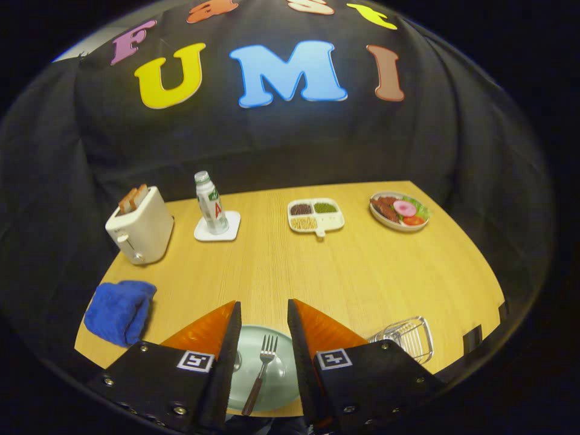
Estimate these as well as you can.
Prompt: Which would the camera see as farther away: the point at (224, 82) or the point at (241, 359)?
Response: the point at (224, 82)

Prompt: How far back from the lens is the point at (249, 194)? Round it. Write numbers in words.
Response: sixty-six centimetres

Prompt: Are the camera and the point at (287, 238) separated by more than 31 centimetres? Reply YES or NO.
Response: YES

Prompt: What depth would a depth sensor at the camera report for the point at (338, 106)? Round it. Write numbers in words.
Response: fifty-one centimetres

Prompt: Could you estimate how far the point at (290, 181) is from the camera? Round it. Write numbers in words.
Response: sixty-nine centimetres

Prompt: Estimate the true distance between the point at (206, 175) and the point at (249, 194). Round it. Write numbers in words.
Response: twenty-five centimetres

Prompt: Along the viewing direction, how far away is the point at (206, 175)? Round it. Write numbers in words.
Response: forty-one centimetres

